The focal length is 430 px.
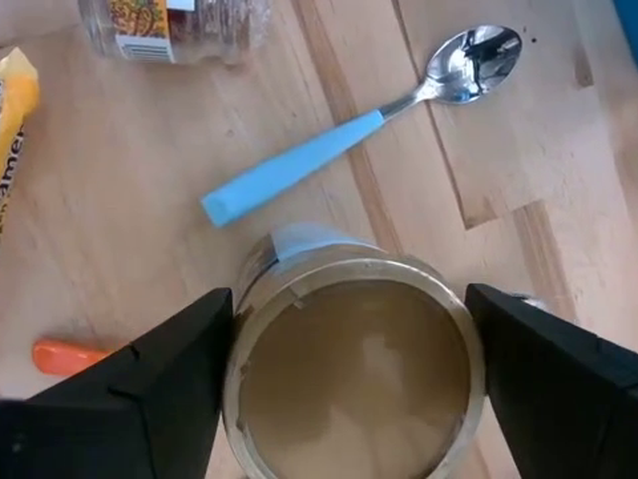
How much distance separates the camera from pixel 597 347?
2.82 inches

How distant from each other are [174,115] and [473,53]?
0.432 feet

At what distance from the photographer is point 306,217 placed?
198 mm

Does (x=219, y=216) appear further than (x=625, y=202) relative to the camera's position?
No

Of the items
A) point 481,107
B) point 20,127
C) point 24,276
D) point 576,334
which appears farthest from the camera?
point 481,107

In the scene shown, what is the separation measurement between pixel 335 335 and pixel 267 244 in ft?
0.34

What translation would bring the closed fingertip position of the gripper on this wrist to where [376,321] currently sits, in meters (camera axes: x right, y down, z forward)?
(0.002, -0.001, -0.018)

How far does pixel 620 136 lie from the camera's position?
8.57 inches

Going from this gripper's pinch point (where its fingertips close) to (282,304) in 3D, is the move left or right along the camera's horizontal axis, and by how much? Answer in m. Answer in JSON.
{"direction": "left", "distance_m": 0.018}

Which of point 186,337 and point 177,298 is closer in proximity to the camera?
point 186,337

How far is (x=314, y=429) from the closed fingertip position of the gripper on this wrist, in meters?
0.03

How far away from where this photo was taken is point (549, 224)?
21.7cm

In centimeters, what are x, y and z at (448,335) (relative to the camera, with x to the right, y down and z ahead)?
(2.8, 2.1, 9.3)

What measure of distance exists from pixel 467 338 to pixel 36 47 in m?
0.19

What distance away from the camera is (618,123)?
0.22 m

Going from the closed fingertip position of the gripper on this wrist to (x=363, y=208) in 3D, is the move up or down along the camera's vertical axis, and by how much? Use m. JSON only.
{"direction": "up", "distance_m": 0.032}

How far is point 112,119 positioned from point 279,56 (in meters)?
0.08

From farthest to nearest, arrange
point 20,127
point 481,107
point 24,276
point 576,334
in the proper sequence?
point 481,107, point 24,276, point 20,127, point 576,334

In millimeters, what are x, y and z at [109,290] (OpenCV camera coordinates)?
(-91, 22, 188)

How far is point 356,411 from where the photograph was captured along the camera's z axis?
9.4cm

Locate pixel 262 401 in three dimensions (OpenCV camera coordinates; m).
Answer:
(-0.012, 0.034, 0.090)

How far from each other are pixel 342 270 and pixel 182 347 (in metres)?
0.03

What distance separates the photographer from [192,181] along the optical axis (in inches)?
7.40

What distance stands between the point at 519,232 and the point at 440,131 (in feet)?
0.21

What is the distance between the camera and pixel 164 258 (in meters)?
0.19

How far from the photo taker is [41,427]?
0.04 metres

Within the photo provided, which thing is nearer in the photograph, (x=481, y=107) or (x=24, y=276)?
(x=24, y=276)
